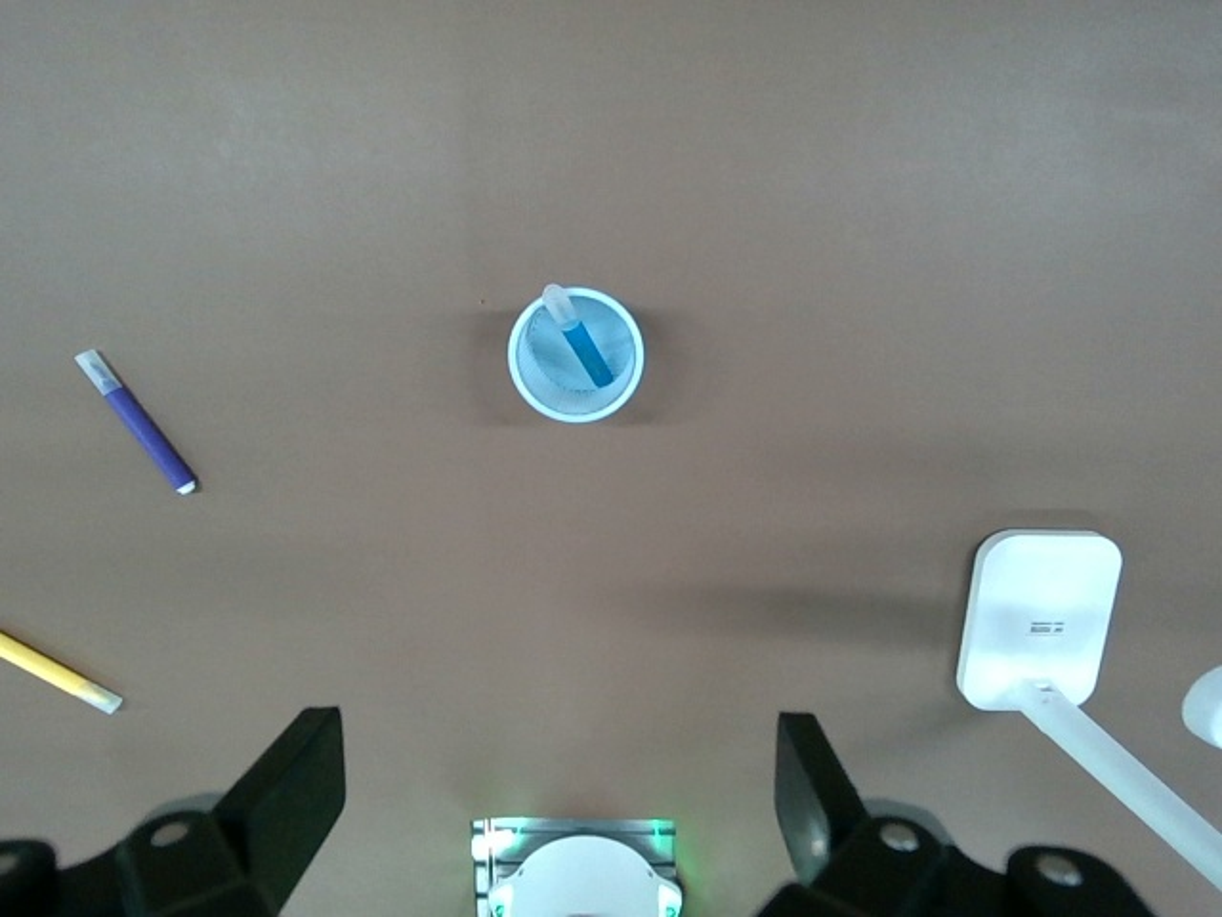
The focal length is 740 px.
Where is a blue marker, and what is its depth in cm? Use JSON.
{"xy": [121, 400], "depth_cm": 59.1}
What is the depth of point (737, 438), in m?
0.609
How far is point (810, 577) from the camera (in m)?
0.642
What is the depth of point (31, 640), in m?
0.657
